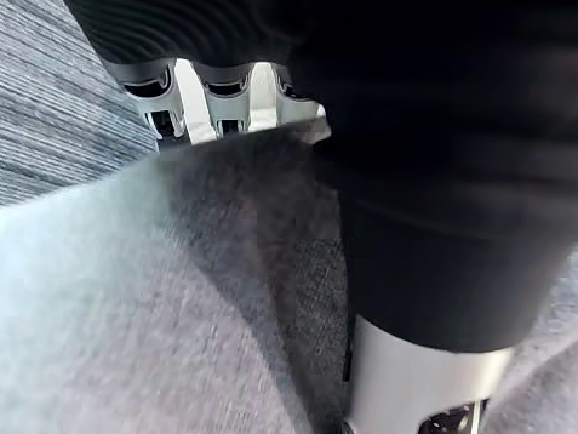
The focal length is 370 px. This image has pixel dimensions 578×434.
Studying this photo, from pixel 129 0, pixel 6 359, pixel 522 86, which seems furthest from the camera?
pixel 6 359

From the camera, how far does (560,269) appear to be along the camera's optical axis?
5.8 centimetres

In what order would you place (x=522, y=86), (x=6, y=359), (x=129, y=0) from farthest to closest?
(x=6, y=359)
(x=129, y=0)
(x=522, y=86)

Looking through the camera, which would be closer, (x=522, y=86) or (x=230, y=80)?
(x=522, y=86)

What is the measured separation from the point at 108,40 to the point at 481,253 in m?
0.09

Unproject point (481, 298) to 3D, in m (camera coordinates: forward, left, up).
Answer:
(0.054, -0.029, -0.013)

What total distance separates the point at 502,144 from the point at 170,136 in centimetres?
10.6

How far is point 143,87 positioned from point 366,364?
0.10m

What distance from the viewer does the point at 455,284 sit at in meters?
0.05

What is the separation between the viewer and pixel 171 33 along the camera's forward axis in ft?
0.26

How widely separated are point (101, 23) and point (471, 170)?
0.259 feet

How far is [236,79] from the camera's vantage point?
0.11 meters

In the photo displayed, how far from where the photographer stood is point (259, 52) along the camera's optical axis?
0.270 feet

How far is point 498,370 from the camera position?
6.4cm

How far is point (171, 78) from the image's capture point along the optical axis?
0.366 ft

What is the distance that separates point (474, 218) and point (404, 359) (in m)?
0.03

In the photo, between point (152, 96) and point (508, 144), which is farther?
point (152, 96)

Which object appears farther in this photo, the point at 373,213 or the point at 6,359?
the point at 6,359

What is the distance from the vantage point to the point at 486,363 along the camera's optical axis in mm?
61

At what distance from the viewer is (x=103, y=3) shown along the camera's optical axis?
72mm

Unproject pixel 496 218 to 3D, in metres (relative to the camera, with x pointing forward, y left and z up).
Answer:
(0.052, -0.030, 0.000)

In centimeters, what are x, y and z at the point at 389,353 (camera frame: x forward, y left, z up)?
(6.5, -1.8, -2.5)

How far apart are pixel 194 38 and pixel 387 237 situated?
57 mm
